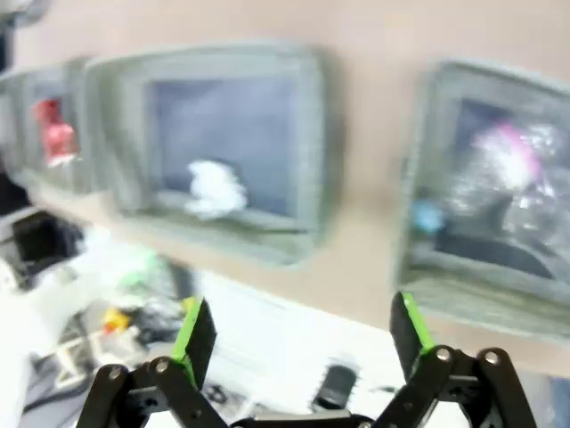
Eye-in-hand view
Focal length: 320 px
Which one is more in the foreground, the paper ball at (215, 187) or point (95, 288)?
The paper ball at (215, 187)
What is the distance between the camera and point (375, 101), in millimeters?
297 mm
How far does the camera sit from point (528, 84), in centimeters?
20.3 cm
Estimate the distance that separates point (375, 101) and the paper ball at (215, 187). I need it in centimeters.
20.8 cm
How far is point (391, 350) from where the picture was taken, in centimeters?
57.5 cm
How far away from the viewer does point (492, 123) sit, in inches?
9.9 in
